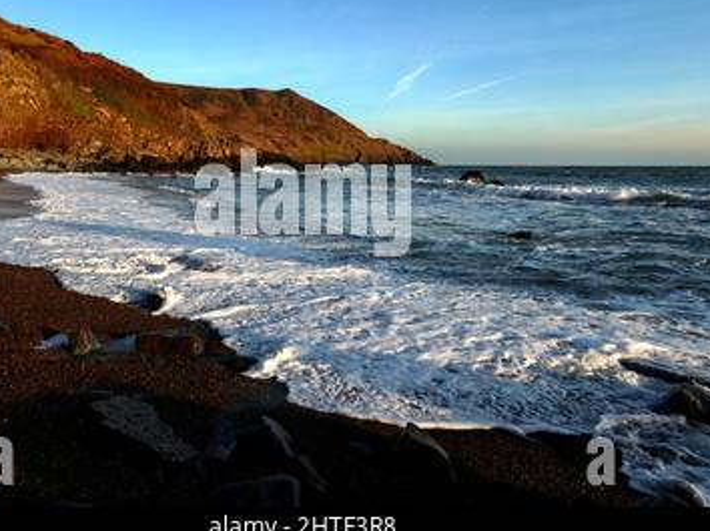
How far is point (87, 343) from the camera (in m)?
5.551
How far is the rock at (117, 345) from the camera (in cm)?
578.1
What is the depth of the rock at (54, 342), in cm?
577.7
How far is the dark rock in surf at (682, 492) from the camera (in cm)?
361.1
